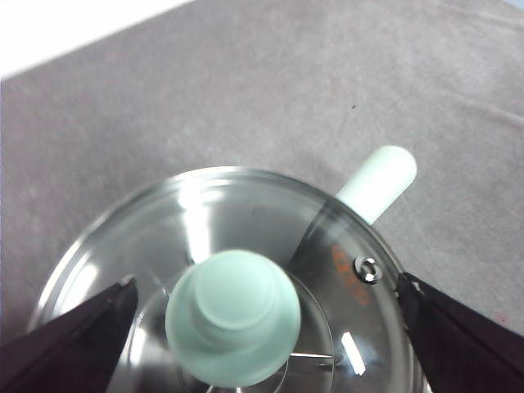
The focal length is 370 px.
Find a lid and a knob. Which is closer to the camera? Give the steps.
Lid: pixel (344, 246), depth ≈ 18.0 cm
Knob: pixel (233, 316), depth ≈ 11.5 cm
Compare the depths: 11.5 < 18.0
Closer to the camera: knob
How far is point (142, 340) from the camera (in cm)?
17.1
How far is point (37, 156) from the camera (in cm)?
36.1
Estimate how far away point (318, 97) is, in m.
0.43
